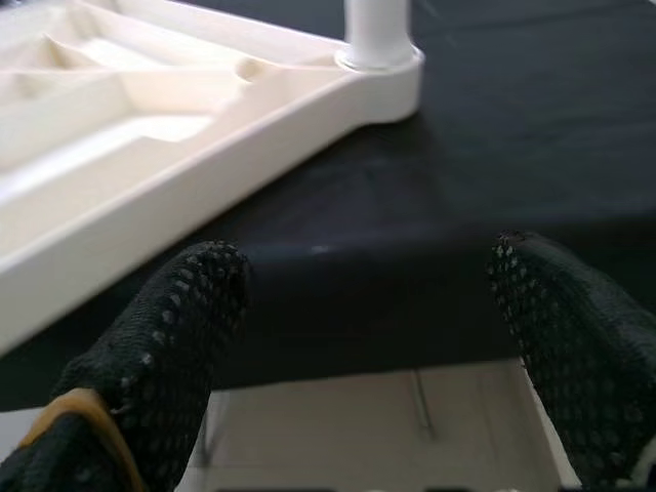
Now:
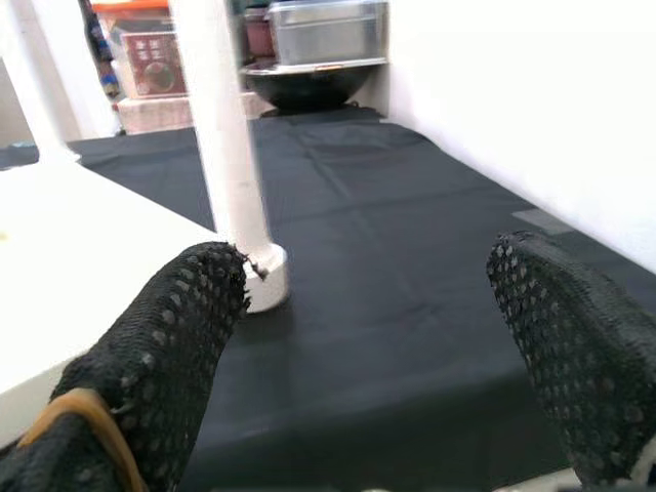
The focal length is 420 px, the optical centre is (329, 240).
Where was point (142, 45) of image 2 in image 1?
out of view
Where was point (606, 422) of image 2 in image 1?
on the gripper
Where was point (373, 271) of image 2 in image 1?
[475, 101]
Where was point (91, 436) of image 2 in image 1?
on the gripper
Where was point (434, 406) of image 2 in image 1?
hidden
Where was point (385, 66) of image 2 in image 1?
out of view
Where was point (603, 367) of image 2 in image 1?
on the gripper
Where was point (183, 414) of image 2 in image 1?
on the gripper
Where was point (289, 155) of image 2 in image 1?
out of view
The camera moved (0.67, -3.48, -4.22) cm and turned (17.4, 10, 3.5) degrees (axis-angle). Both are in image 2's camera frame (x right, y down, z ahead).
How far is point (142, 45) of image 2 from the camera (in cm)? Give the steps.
Match in image 1: out of view, so can't triangulate
Estimated depth ≈ 124.1 cm
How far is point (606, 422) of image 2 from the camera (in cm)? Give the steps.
Match in image 1: it moves with the camera, so can't triangulate
Estimated depth ≈ 6.3 cm
